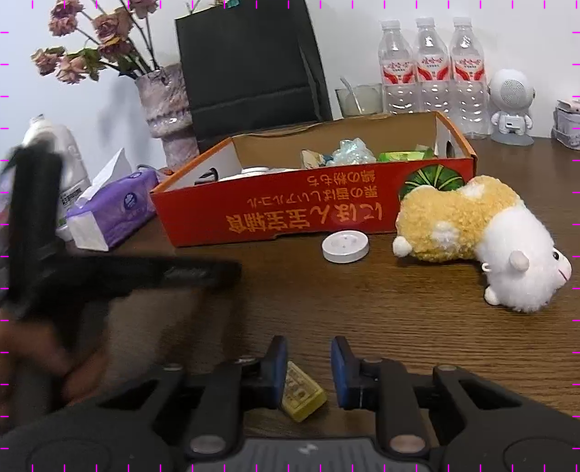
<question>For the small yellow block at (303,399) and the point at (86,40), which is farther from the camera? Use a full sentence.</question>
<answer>Measured from the camera, the farther of the small yellow block at (303,399) and the point at (86,40) is the point at (86,40).</answer>
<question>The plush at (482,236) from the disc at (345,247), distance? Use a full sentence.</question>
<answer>From the plush at (482,236) to the disc at (345,247) it is 0.116 meters.</answer>
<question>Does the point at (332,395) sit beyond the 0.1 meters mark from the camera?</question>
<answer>yep</answer>
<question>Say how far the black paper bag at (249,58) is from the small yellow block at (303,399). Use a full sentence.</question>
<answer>The direct distance between the black paper bag at (249,58) and the small yellow block at (303,399) works out to 0.565 meters.</answer>
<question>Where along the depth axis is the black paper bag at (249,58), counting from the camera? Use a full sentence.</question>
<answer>The black paper bag at (249,58) sits 0.549 meters from the camera.</answer>
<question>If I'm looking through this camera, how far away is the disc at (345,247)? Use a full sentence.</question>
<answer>The distance from the camera to the disc at (345,247) is 0.289 meters.</answer>
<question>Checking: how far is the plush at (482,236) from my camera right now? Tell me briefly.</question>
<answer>The depth of the plush at (482,236) is 0.214 meters.</answer>
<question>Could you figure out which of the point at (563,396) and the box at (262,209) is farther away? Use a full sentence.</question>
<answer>Checking the point at (563,396) against the box at (262,209), the farther from the camera turns out to be the box at (262,209).</answer>
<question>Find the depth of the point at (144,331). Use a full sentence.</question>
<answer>Measured from the camera, the point at (144,331) is 0.263 meters away.</answer>
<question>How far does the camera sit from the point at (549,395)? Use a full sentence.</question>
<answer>From the lens, the point at (549,395) is about 0.129 meters away.</answer>
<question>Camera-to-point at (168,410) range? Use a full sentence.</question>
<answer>The z-distance from the camera to the point at (168,410) is 0.068 meters.</answer>
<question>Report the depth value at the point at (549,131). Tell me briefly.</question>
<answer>The depth of the point at (549,131) is 0.497 meters.</answer>
